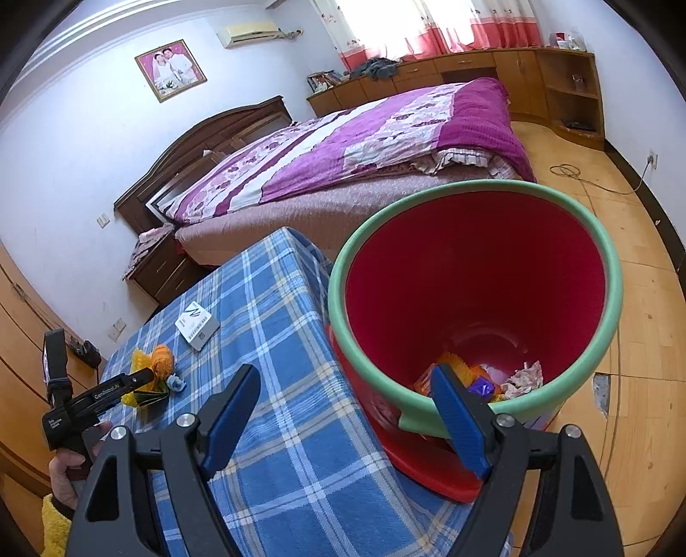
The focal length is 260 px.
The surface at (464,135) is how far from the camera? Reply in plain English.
It's about 45.5 cm away.
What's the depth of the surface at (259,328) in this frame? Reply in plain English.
It's roughly 28.1 cm from the lens.
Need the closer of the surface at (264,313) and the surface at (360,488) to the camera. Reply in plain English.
The surface at (360,488) sits closer.
